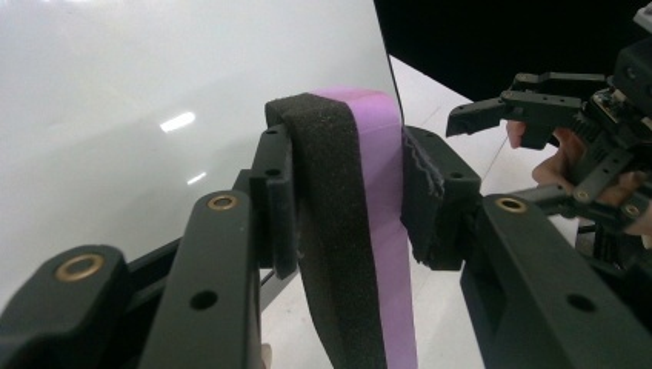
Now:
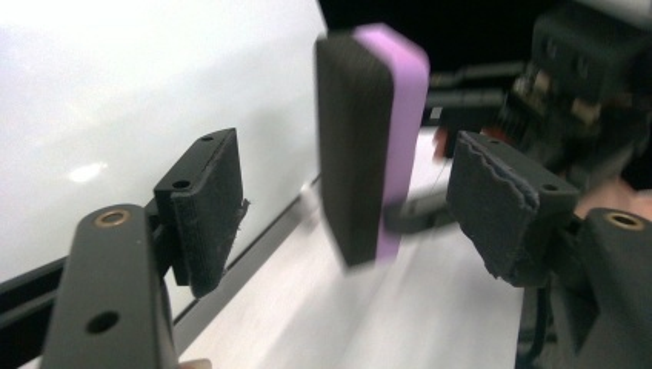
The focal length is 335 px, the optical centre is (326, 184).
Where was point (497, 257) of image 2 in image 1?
on the gripper
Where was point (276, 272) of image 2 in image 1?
hidden
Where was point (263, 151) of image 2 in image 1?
hidden
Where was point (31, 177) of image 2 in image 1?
[126, 171]
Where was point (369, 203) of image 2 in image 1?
moved
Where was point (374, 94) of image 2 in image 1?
moved
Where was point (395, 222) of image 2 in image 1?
moved
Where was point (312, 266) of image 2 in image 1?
hidden
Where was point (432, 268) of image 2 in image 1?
hidden
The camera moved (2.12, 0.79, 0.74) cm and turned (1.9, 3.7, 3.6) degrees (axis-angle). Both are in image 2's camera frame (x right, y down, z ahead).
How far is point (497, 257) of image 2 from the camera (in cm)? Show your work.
Match in image 1: it moves with the camera, so can't triangulate
Depth ≈ 8.9 cm
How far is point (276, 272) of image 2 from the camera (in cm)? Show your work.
Match in image 1: hidden, so can't triangulate
Depth ≈ 24.3 cm
